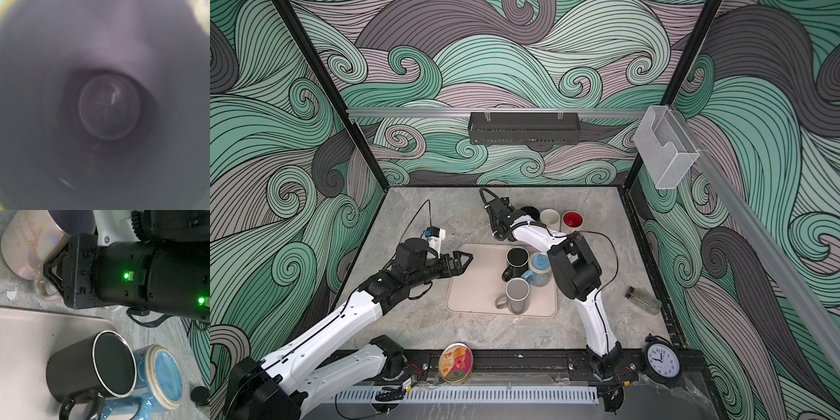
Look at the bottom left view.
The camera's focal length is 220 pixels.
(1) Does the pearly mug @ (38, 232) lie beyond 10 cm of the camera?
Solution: yes
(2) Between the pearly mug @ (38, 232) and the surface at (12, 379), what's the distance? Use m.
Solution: It's about 0.179 m.
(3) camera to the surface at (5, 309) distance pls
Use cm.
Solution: 28.5 cm from the camera.
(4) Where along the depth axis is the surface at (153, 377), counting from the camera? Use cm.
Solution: I'd estimate 30.5 cm.
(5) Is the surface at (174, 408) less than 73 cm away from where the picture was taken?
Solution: yes
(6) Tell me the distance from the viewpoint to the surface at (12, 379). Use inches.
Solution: That's 10.5 in.
